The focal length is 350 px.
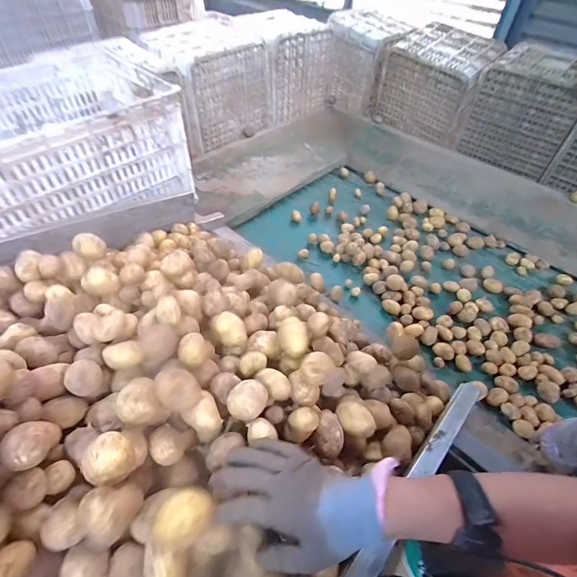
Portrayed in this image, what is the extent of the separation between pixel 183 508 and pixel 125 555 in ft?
0.339

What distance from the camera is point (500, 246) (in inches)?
46.67

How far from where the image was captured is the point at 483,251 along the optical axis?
3.795 feet

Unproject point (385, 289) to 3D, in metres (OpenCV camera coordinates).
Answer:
(0.288, 0.003, 1.030)

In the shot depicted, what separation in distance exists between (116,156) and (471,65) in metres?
1.146

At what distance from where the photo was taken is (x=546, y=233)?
1187mm

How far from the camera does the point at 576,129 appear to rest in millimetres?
1076

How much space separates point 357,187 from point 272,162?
0.347 metres

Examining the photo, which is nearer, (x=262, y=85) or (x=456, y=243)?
(x=456, y=243)

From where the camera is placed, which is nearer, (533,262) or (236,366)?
(236,366)

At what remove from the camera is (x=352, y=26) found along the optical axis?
4.529ft

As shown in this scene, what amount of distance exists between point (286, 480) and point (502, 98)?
1.346m

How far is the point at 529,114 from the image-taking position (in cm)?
112.8

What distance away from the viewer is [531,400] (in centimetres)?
81.9

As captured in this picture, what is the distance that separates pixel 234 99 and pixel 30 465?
1.249 m

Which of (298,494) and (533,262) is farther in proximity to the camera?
(533,262)

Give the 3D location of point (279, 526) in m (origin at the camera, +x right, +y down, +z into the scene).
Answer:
(-0.009, 0.216, 0.311)

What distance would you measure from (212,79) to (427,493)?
4.159ft

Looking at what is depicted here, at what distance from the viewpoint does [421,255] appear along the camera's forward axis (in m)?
1.207

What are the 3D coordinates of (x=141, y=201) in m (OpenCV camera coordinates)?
(-0.346, -0.203, 0.822)

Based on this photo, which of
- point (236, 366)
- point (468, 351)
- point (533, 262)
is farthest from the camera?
point (533, 262)

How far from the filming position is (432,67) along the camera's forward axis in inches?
47.13

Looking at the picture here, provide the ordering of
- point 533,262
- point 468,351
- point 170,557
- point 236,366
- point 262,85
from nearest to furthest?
point 170,557, point 236,366, point 468,351, point 533,262, point 262,85
